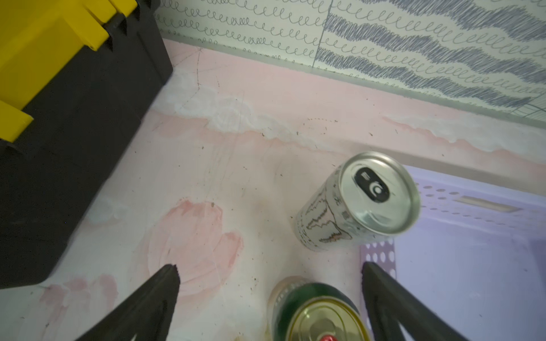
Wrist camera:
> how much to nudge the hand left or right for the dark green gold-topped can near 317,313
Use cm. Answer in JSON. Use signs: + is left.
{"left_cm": -3.1}
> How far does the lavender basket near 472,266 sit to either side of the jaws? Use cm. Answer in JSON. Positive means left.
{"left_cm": -26.5}
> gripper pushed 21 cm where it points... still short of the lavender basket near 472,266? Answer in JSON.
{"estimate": false}
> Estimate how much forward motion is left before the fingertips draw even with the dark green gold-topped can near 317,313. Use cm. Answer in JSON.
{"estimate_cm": 0.7}
